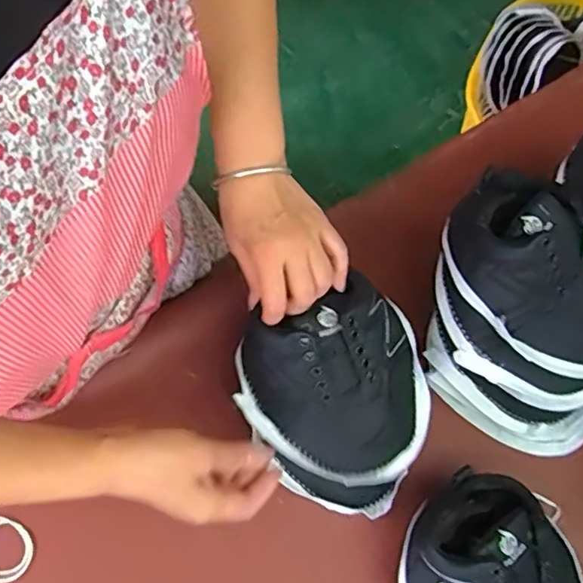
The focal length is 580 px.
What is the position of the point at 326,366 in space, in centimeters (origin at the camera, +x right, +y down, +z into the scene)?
(3.1, 6.6, 51.3)

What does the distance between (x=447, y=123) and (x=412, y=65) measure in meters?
0.213

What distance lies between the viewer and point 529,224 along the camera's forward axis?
49.9cm

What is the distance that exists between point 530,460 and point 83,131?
0.543m

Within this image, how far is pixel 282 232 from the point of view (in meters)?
0.467

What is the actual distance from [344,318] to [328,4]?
1.511 m

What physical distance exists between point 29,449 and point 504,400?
42.6cm

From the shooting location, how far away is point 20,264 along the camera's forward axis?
0.809 ft

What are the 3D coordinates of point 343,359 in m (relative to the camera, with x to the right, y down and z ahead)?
(0.046, 0.060, 0.514)

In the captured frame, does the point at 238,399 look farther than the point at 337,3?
No

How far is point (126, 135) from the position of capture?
267 millimetres

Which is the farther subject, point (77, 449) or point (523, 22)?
point (523, 22)

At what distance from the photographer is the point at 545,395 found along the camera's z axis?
0.545 meters

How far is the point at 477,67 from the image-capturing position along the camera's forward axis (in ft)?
4.282

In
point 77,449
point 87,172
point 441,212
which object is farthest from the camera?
point 441,212

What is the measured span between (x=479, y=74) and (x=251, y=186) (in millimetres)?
1004

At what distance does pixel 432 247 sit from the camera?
0.725m

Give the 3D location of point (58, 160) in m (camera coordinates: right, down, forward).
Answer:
(-0.097, -0.055, 0.241)

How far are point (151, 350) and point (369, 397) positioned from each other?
269 mm

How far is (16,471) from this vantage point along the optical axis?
0.391m

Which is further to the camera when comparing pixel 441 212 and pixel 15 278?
pixel 441 212

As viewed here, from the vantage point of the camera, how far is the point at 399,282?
2.432ft

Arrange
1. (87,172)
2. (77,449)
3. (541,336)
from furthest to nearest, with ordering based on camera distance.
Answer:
1. (541,336)
2. (77,449)
3. (87,172)
